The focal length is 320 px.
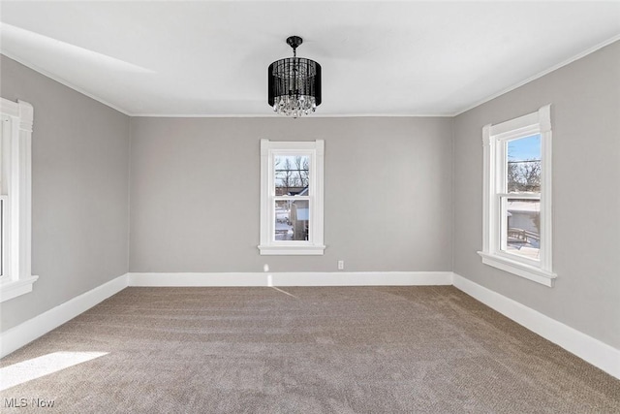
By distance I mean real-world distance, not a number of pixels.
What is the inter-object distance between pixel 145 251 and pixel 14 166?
215 cm

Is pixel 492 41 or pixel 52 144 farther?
pixel 52 144

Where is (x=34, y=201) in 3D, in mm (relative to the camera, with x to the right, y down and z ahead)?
(-2476, -52, 2896)

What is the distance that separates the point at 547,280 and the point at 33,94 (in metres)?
4.92

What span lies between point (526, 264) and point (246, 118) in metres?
3.84

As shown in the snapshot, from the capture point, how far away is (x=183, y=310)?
3.65 meters

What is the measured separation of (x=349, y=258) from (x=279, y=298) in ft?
3.89

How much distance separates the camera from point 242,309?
12.1 feet

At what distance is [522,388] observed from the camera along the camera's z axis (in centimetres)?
220

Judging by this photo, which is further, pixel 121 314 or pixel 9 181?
pixel 121 314

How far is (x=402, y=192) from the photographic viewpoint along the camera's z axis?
4.66 meters

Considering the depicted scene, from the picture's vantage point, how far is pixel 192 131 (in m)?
4.60

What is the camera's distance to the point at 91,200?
147 inches

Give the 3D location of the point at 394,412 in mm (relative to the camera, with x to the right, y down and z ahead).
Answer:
(514, 1245, 1955)

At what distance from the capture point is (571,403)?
2.03 metres

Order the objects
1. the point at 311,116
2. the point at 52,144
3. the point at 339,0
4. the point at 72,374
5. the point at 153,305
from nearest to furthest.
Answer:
1. the point at 339,0
2. the point at 72,374
3. the point at 52,144
4. the point at 153,305
5. the point at 311,116

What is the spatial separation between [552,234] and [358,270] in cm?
240

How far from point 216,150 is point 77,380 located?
311 cm

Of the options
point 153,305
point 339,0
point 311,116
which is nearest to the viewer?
point 339,0

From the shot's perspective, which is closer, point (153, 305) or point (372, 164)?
point (153, 305)

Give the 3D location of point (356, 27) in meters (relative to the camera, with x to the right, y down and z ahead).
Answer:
(0.32, -1.22, 2.20)

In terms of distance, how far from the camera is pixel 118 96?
3752 millimetres

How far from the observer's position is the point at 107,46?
2473 mm
